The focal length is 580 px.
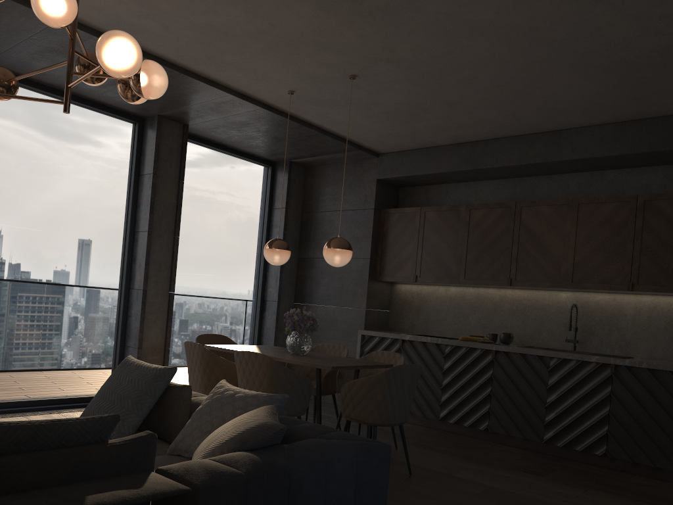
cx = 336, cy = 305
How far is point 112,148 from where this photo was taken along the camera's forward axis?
233 inches

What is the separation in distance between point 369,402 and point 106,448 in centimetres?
239

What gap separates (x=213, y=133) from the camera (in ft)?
21.2

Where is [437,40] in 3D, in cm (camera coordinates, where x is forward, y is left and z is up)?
(395, -69, 181)

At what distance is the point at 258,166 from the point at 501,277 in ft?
11.1

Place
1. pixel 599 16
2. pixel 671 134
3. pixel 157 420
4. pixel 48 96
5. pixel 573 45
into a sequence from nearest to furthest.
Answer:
pixel 157 420 → pixel 599 16 → pixel 573 45 → pixel 671 134 → pixel 48 96

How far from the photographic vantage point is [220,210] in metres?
6.99

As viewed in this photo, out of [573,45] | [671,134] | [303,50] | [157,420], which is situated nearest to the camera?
[157,420]

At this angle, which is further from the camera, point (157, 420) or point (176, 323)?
point (176, 323)

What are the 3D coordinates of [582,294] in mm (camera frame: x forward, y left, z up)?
(5778, -2450, 108)

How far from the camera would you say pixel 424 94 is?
4.93 metres

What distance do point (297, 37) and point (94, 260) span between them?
10.3ft

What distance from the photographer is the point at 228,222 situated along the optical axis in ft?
23.3

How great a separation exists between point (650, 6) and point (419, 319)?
419 centimetres

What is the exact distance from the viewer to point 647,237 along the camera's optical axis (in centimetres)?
512

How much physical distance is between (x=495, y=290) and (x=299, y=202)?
2818 mm

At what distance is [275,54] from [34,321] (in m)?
3.30

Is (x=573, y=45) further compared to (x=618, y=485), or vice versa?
(x=618, y=485)

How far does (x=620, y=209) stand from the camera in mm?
5275

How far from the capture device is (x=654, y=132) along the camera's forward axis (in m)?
5.00

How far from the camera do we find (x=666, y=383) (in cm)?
477

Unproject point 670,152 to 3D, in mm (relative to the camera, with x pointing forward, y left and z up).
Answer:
(4980, -2867, 1316)

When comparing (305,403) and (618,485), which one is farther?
(618,485)
